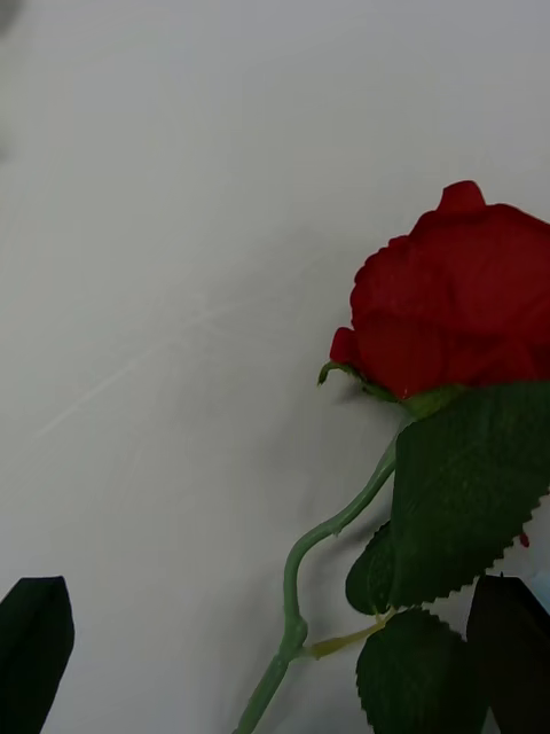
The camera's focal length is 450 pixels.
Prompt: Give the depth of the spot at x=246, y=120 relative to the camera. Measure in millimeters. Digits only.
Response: 198

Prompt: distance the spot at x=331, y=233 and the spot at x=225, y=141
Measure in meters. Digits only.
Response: 0.065

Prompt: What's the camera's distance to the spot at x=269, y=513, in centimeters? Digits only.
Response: 17.1

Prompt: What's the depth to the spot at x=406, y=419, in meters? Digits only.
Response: 0.169

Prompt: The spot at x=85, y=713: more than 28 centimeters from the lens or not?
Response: nope

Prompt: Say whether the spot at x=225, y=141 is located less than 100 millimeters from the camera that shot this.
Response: nope

